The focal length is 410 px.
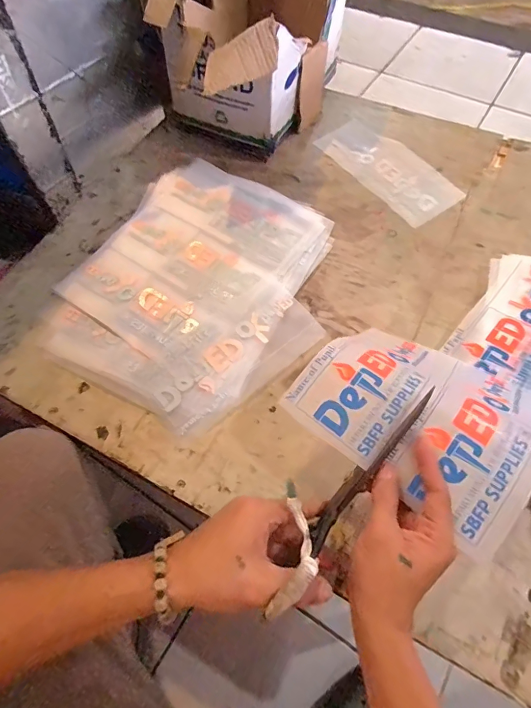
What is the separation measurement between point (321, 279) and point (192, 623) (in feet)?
1.97

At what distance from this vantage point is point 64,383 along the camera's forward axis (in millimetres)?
482

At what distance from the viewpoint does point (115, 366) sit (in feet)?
1.59

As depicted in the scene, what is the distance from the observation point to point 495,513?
35.5cm

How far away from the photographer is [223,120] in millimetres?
641

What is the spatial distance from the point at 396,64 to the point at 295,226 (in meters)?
1.30

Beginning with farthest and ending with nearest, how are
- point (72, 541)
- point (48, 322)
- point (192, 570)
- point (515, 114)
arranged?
point (515, 114), point (48, 322), point (72, 541), point (192, 570)

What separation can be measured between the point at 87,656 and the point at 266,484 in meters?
0.22

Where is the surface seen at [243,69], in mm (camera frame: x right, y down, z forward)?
(-29, -369, 511)

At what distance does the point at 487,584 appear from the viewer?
0.40 metres

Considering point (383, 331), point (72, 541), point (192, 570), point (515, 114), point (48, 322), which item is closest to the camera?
point (192, 570)

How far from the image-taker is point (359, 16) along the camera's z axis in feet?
4.70

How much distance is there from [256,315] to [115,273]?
0.20 metres

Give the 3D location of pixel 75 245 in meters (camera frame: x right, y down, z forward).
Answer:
(-0.279, -0.159, 0.575)

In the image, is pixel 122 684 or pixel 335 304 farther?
pixel 335 304

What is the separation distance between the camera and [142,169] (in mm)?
669

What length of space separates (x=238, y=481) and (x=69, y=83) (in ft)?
2.04

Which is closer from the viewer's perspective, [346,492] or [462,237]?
[346,492]

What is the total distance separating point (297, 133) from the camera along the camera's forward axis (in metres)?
0.70

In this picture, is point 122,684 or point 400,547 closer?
point 400,547

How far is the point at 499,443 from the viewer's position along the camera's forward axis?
0.38 metres

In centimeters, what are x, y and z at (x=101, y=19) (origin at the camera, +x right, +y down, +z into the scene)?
(-24.5, -50.0, 57.6)

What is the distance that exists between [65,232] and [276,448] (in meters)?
0.43
